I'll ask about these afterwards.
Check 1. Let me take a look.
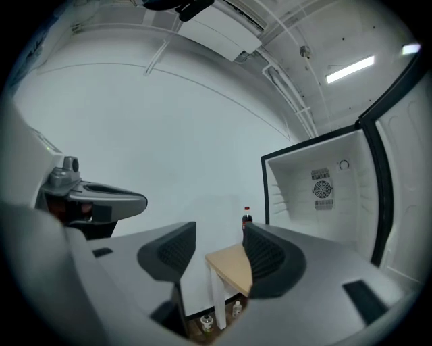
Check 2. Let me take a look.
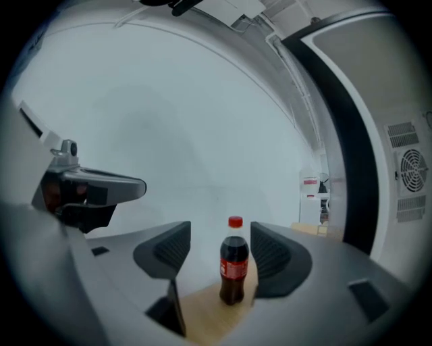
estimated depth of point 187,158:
0.383 m.
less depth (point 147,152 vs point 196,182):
Point 147,152.
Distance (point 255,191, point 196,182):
0.382 m.
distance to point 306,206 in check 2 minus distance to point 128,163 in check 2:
0.892 m.
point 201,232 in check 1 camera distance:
0.623 m.
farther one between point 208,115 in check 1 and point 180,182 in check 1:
Point 208,115 in check 1.
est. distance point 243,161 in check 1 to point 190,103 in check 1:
0.714 m.
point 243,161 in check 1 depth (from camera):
0.967 m.
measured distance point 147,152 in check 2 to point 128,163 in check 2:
0.068 m.
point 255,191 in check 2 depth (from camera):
0.601 m.
